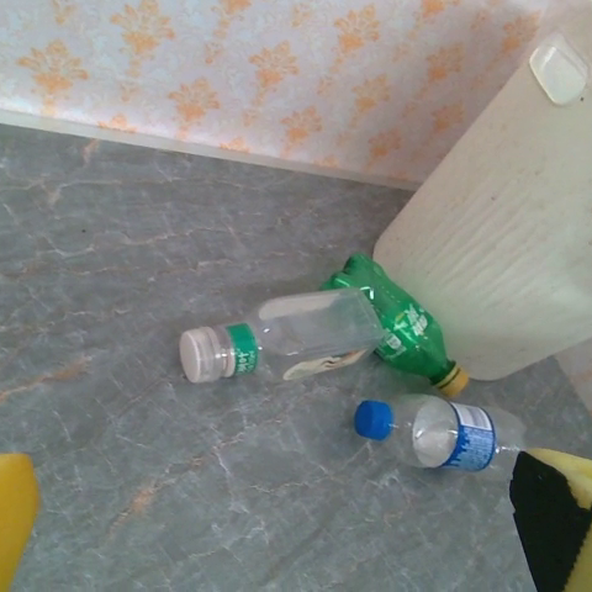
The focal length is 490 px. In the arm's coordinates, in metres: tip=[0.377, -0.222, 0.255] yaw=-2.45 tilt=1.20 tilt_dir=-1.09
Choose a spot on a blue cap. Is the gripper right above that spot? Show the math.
Blue cap: pixel (373, 413)
Going straight down, the gripper lands: below the picture
Gap right in the picture ≈ 0.192 m
Gap up in the picture ≈ 0.142 m
Picture right, in the arm's axes = (cos(yaw), sin(yaw)) = (cos(-2.45), sin(-2.45)) = (-0.770, -0.638)
Picture up, in the arm's axes = (-sin(yaw), cos(yaw)) = (0.638, -0.770)
Move = gap right × picture right + gap up × picture up = 0.192 × (-0.770, -0.638) + 0.142 × (0.638, -0.770) = (-0.057, -0.232) m
Target = tip + move = (0.377, -0.222) + (-0.057, -0.232) = (0.320, -0.454) m
Distance to move = √((-0.057)² + (-0.232)²) = 0.239 m
Lined up (within 0.02 m)? 0.239 ≥ 0.02, so no
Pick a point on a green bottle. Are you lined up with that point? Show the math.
Green bottle: pixel (413, 348)
Going straight down, the gripper lands: below the picture
Gap right in the picture ≈ 0.243 m
Gap up in the picture ≈ 0.215 m
Picture right, in the arm's axes = (cos(yaw), sin(yaw)) = (cos(-2.45), sin(-2.45)) = (-0.770, -0.638)
Picture up, in the arm's axes = (-sin(yaw), cos(yaw)) = (0.638, -0.770)
Move = gap right × picture right + gap up × picture up = 0.243 × (-0.770, -0.638) + 0.215 × (0.638, -0.770) = (-0.050, -0.321) m
Target = tip + move = (0.377, -0.222) + (-0.050, -0.321) = (0.327, -0.543) m
Distance to move = √((-0.050)² + (-0.321)²) = 0.325 m
Lined up (within 0.02 m)? 0.325 ≥ 0.02, so no
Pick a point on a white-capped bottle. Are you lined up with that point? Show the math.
White-capped bottle: pixel (299, 336)
Going straight down, the gripper lands: below the picture
Gap right in the picture ≈ 0.120 m
Gap up in the picture ≈ 0.187 m
Picture right, in the arm's axes = (cos(yaw), sin(yaw)) = (cos(-2.45), sin(-2.45)) = (-0.770, -0.638)
Picture up, in the arm's axes = (-sin(yaw), cos(yaw)) = (0.638, -0.770)
Move = gap right × picture right + gap up × picture up = 0.120 × (-0.770, -0.638) + 0.187 × (0.638, -0.770) = (0.027, -0.221) m
Target = tip + move = (0.377, -0.222) + (0.027, -0.221) = (0.404, -0.443) m
Distance to move = √(0.027² + (-0.221)²) = 0.223 m
Lined up (within 0.02 m)? 0.223 ≥ 0.02, so no
